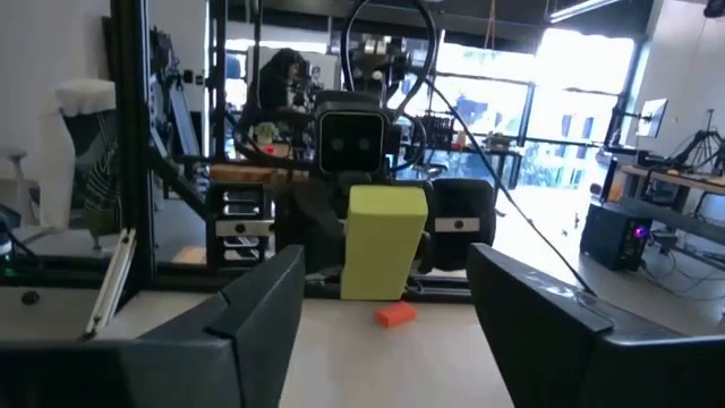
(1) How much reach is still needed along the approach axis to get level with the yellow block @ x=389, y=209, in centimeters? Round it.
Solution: 4 cm.
